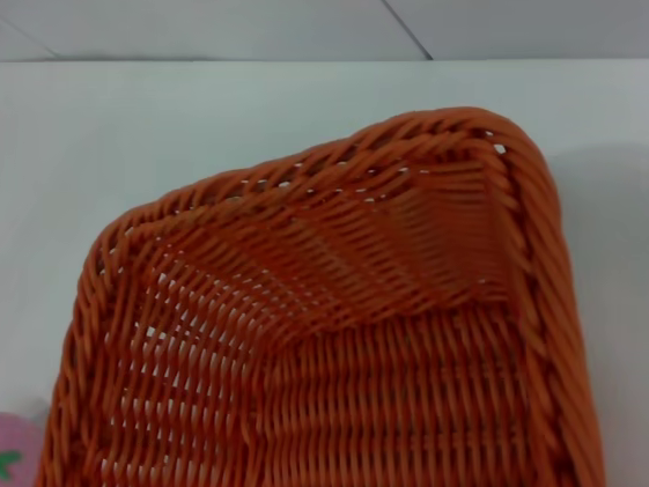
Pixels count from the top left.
The spot at pixel column 340, row 105 sits 373 millimetres from the camera.
From where the picture was taken, the spot at pixel column 445, row 66 is about 341 millimetres away.
The straight-line distance between the spot at pixel column 340, row 105 and the spot at pixel column 292, row 135 is 32 millimetres.
In camera coordinates, the spot at pixel column 577, row 101 has a depth of 295 millimetres.
Measured from the camera, the spot at pixel column 647, row 270 is 254 millimetres away.
